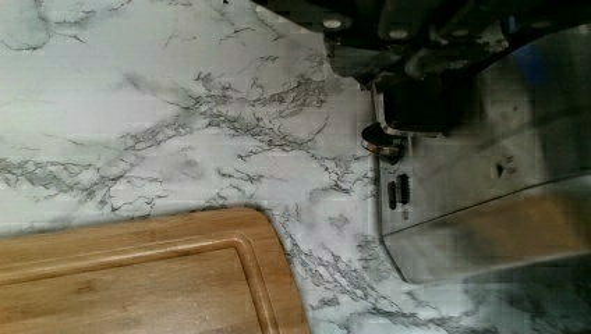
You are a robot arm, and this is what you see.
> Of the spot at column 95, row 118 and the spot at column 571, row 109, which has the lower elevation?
spot at column 95, row 118
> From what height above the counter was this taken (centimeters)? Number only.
27.5
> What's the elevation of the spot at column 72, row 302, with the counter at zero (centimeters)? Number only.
2.0
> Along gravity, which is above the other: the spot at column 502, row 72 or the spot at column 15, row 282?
spot at column 502, row 72
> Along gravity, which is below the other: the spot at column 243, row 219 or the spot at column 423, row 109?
spot at column 243, row 219
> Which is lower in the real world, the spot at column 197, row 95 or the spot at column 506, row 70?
spot at column 197, row 95
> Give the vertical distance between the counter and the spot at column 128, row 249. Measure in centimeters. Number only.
2.0
